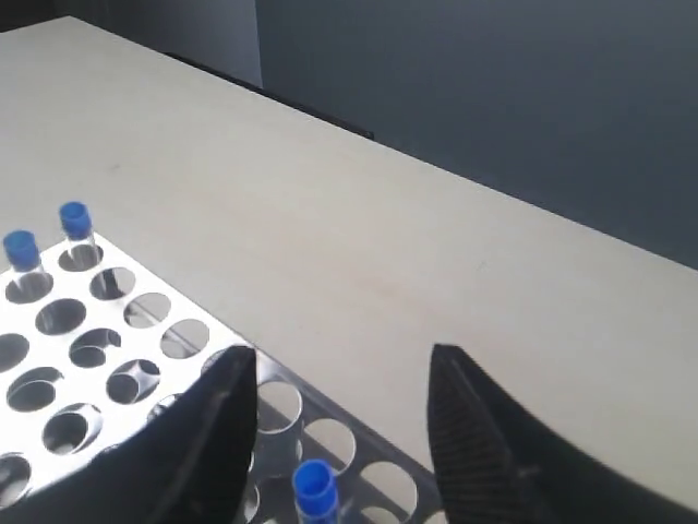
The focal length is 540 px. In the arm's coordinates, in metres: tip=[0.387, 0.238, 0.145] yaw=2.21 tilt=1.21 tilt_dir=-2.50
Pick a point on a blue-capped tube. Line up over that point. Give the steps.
Blue-capped tube: pixel (313, 480)
Spot straight below the gripper: (340, 502)
Offset right in the image ≈ -0.008 m
Offset up in the image ≈ 0.007 m
Image right, in the arm's axes = (cos(yaw), sin(yaw)) = (cos(2.21), sin(2.21)) = (-0.597, 0.803)
Image up, in the arm's axes = (-sin(yaw), cos(yaw)) = (-0.803, -0.597)
Move = offset right × image right + offset up × image up = -0.008 × (-0.597, 0.803) + 0.007 × (-0.803, -0.597) = (-0.001, -0.011) m
New position = tip + move = (0.387, 0.238) + (-0.001, -0.011) = (0.386, 0.227) m
Length of the move = √((-0.001)² + (-0.011)²) = 0.011 m
Already lined up (within 0.02 m)? 0.011 < 0.02, so yes
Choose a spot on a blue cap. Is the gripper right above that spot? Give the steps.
Blue cap: pixel (76, 221)
Spot straight below the gripper: (340, 502)
Offset right in the image ≈ -0.118 m
Offset up in the image ≈ 0.116 m
Image right, in the arm's axes = (cos(yaw), sin(yaw)) = (cos(2.21), sin(2.21)) = (-0.597, 0.803)
Image up, in the arm's axes = (-sin(yaw), cos(yaw)) = (-0.803, -0.597)
Move = offset right × image right + offset up × image up = -0.118 × (-0.597, 0.803) + 0.116 × (-0.803, -0.597) = (-0.023, -0.164) m
New position = tip + move = (0.387, 0.238) + (-0.023, -0.164) = (0.364, 0.074) m
Length of the move = √((-0.023)² + (-0.164)²) = 0.166 m
Lined up (within 0.02 m)? 0.166 ≥ 0.02, so no
